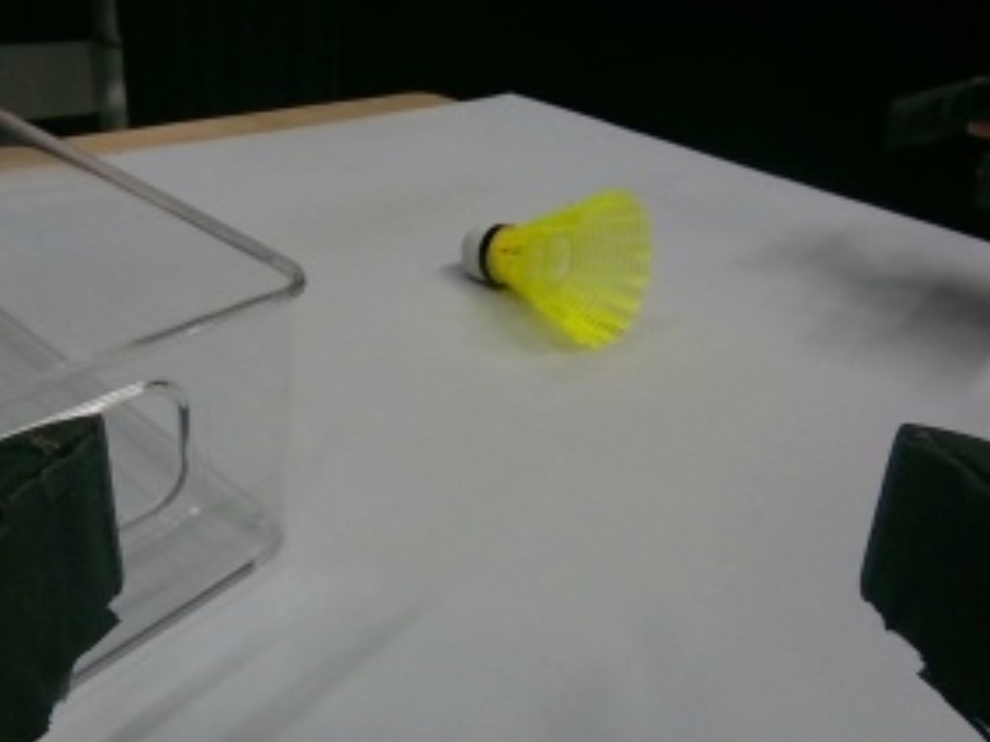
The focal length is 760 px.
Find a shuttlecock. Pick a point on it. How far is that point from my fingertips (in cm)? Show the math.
Where the fingertips would meet: pixel (484, 471), depth ≈ 11.4 cm
Shuttlecock: pixel (571, 257), depth ≈ 32.6 cm
Ahead = object depth − fingertip depth = 32.6 − 11.4 = 21.2 cm
Right of the fingertips ≈ 5.6 cm
Down from the fingertips ≈ -7.8 cm
Distance = √(ahead² + right² + down²) = √(21.2² + 5.6² + (-7.8)²) = 23.3 cm
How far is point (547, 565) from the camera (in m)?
0.214
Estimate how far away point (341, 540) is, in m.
0.211
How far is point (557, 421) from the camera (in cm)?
27.3
